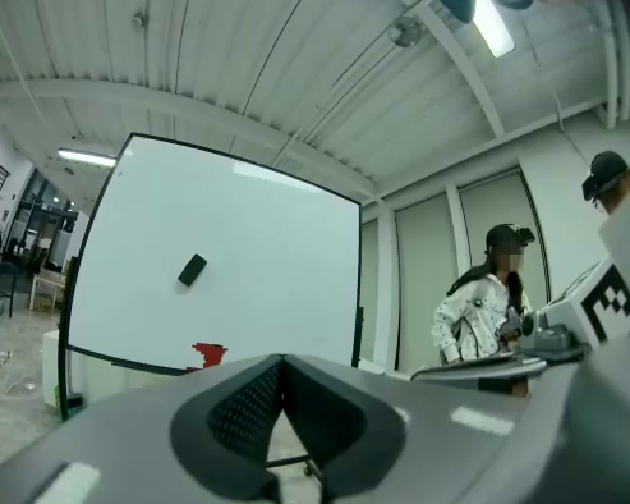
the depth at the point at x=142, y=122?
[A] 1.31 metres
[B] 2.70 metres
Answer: [A]
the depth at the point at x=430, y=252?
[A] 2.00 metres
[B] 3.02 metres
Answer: [A]
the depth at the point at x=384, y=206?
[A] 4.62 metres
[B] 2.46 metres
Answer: [B]
